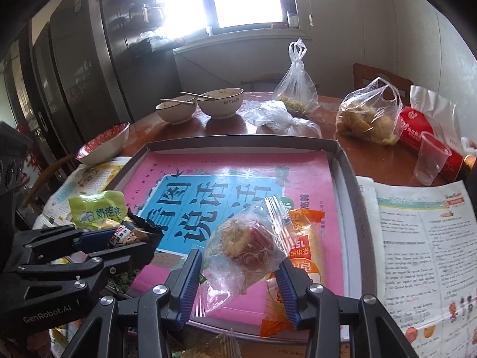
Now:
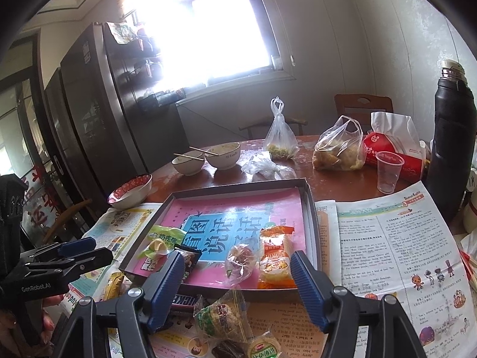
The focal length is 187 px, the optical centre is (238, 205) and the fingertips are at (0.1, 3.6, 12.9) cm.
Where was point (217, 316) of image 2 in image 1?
out of view
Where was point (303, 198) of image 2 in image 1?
[332, 167]
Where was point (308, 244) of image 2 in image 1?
[343, 241]
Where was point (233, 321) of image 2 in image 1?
out of view
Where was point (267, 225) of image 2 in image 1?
[281, 202]
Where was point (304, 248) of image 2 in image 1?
[340, 248]
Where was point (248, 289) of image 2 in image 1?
[246, 336]
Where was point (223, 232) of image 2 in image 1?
[210, 206]
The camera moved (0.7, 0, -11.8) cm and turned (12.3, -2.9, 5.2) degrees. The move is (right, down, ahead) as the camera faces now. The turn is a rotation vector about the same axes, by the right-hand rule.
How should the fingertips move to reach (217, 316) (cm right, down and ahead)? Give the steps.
Same point in image 1: out of view, so can't triangulate
Depth: about 16.7 cm
Right of the camera: about -2.2 cm
Down from the camera: about 11.4 cm
Offset = (right, down, depth) - fingertips = (-2.2, 11.4, 16.7) - (0.1, 3.6, 12.9) = (-2.3, 7.8, 3.8) cm
Between the fingers? no
